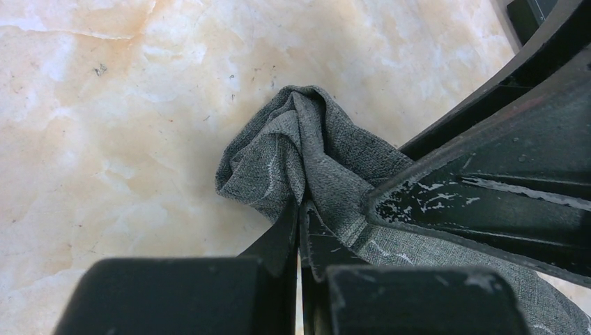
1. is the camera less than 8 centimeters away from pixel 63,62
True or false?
False
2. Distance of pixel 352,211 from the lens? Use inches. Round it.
It's roughly 5 inches from the lens.
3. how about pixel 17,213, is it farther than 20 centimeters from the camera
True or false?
False
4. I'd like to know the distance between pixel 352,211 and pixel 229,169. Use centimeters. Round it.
Just about 7 centimeters.
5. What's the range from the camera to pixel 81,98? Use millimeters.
Roughly 147 millimeters.
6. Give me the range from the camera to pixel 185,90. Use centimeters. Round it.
Somewhere near 16 centimeters.
